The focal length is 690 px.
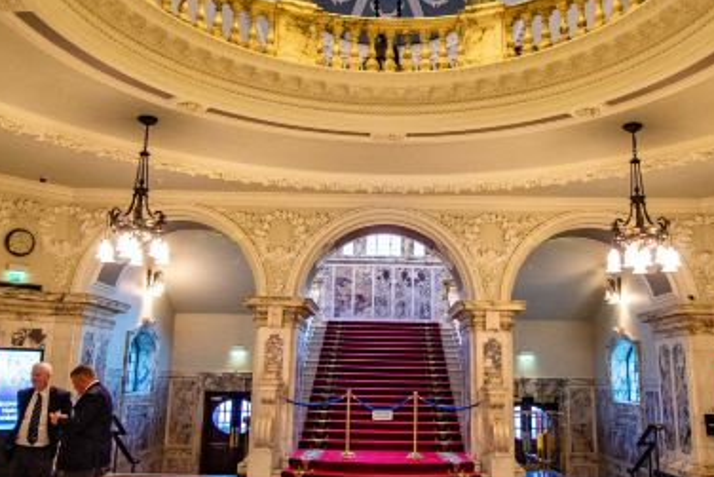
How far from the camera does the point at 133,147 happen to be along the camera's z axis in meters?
8.66

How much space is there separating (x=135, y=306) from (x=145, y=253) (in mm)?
5074

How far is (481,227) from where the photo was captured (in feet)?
32.5

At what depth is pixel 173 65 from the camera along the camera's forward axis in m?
6.87

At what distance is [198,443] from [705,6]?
39.3 ft

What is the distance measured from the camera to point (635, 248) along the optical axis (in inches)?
280

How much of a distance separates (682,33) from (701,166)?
9.34ft

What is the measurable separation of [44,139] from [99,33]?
235 cm

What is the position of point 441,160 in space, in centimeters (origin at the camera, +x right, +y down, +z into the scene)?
(111, -103, 897)

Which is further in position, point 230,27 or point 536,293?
point 536,293

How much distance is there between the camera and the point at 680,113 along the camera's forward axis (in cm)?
715

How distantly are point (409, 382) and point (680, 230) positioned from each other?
19.7 ft

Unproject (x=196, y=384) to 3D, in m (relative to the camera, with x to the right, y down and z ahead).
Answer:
(-3.25, 2.96, 14.31)

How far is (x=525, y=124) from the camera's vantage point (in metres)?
7.58

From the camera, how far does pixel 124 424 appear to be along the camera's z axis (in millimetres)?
12649

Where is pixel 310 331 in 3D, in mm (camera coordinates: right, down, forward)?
(-975, 1961, 14863)

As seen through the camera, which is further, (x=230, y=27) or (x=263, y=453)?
(x=263, y=453)

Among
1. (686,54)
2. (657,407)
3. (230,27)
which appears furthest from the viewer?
(657,407)

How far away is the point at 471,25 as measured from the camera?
301 inches

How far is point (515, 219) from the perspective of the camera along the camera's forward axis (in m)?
9.88

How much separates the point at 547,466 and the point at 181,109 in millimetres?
10832

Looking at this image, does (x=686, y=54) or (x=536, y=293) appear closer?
(x=686, y=54)

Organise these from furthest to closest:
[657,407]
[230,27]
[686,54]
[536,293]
[536,293]
[657,407]
[230,27]
[686,54]
